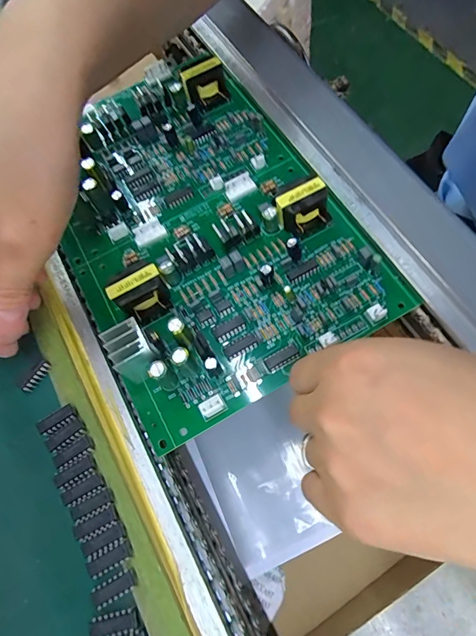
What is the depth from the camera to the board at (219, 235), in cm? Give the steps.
Edge pixels: (106, 98), (276, 390)
Actual span parallel to the image plane ≈ 21.0 cm
Apparent span = √((276 - 106)² + (390 - 98)²) = 338 px
Focal length ≈ 380 px
Depth = focal length · actual span / apparent span = 380 · 21.0 / 338 = 23.6 cm
